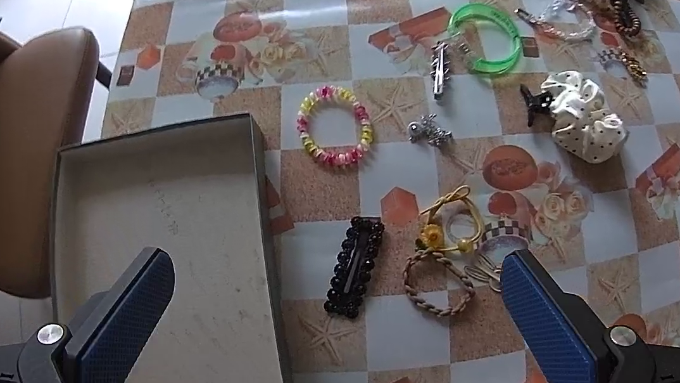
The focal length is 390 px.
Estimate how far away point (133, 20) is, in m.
0.41
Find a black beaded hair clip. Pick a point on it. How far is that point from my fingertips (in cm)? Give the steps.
Where the fingertips would meet: at (333, 240), depth ≈ 13.1 cm
Black beaded hair clip: at (363, 238), depth ≈ 30.1 cm
Forward = object depth - fingertip depth = 30.1 - 13.1 = 17.0 cm
Right of the fingertips ≈ 2.3 cm
Down from the fingertips ≈ 4.4 cm
Total distance = √(forward² + right² + down²) = √(17.0² + 2.3² + 4.4²) = 17.7 cm
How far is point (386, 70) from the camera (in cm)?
36.1
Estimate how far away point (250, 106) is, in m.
0.36
